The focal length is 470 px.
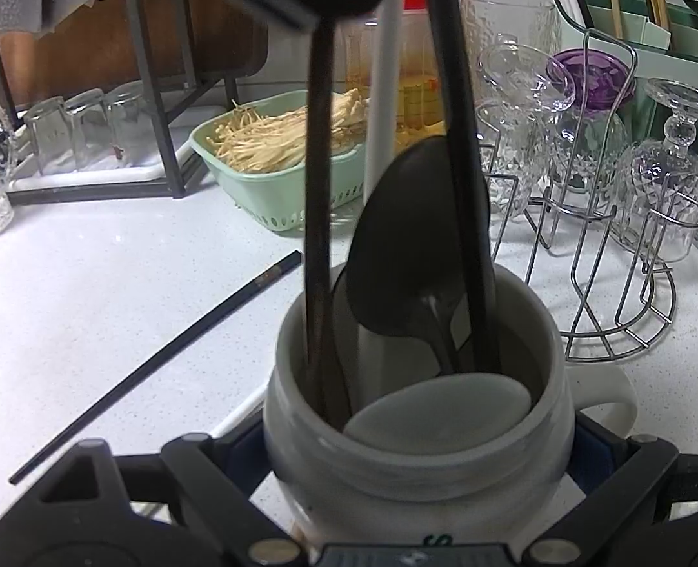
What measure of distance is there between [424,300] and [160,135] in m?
0.355

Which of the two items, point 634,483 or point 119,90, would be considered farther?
point 119,90

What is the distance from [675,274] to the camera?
288 millimetres

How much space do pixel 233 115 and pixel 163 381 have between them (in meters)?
0.237

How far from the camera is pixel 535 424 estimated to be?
3.15 inches

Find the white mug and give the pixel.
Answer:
(418, 475)

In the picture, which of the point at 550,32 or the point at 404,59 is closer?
the point at 550,32

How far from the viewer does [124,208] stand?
414 millimetres

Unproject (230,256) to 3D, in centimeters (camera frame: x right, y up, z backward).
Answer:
(-8.7, 2.0, -34.1)

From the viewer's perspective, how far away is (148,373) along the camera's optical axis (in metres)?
0.264

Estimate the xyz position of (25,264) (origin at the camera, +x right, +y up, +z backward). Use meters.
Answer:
(-0.301, 0.019, -0.366)

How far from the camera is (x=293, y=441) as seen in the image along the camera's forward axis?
89mm

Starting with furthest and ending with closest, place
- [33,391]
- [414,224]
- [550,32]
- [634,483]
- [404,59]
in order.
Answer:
[404,59] > [550,32] > [33,391] > [414,224] > [634,483]

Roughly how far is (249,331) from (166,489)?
207mm

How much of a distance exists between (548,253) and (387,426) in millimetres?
269

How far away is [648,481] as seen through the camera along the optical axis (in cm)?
6.2

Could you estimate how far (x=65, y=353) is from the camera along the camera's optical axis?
0.281 metres

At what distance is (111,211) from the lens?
413mm
